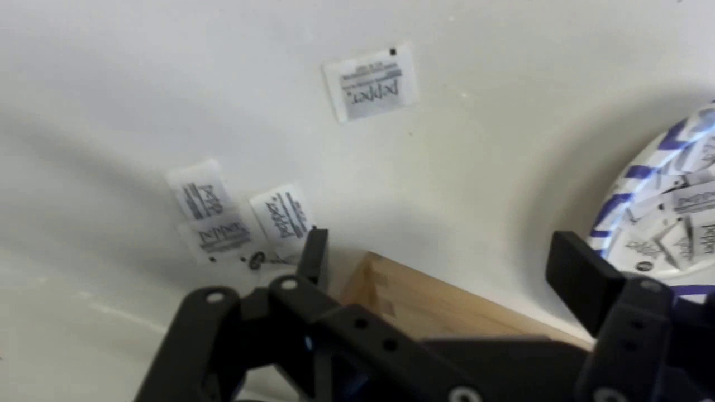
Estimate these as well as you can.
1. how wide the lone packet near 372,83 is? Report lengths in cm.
2.6 cm
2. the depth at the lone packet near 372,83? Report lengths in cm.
18.3 cm
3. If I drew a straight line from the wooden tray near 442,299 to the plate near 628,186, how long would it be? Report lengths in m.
0.103 m
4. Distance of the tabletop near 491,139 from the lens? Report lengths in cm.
20.1 cm
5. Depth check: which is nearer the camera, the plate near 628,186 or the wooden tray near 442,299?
The plate
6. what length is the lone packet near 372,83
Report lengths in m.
0.040 m
